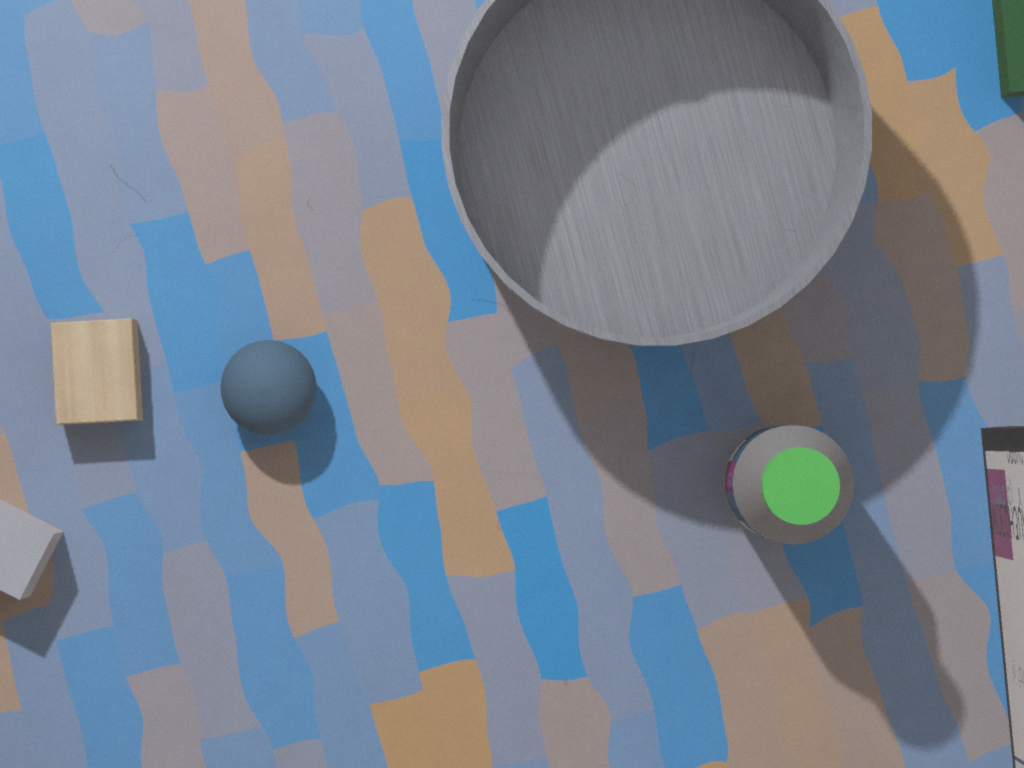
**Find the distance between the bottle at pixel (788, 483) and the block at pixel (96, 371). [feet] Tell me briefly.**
My estimate is 1.0ft.

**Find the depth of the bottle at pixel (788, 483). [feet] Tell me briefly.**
The depth is 4.3ft.

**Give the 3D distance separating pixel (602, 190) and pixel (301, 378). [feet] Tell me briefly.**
0.5ft

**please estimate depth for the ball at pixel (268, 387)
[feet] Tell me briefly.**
Looks like 4.6ft.

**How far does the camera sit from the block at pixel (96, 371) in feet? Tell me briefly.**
4.6ft.

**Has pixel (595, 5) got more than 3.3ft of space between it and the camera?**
yes

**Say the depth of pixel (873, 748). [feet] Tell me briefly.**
4.7ft or so.

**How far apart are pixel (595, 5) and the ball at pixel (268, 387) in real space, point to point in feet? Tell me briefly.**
Roughly 0.7ft.

